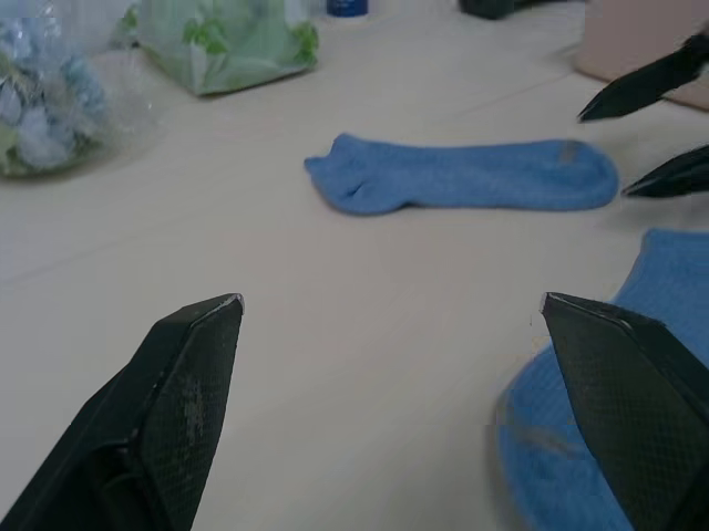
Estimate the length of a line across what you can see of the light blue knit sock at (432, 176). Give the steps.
Real span ≈ 21.1 cm
Edges: (310, 173), (617, 181)
Span in the image = √((617 − 310)² + (181 − 173)²) = 307 px
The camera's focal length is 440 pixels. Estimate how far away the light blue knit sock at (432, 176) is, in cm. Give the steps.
Distance = focal length × real span ÷ span in the image = 440 × 21.1 ÷ 307 = 30.2 cm
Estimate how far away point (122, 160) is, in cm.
35.4
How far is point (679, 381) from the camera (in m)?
0.061
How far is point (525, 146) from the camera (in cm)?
32.5
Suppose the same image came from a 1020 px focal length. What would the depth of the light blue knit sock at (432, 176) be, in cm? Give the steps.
Distance = focal length × real span ÷ span in the image = 1020 × 21.1 ÷ 307 = 70.1 cm
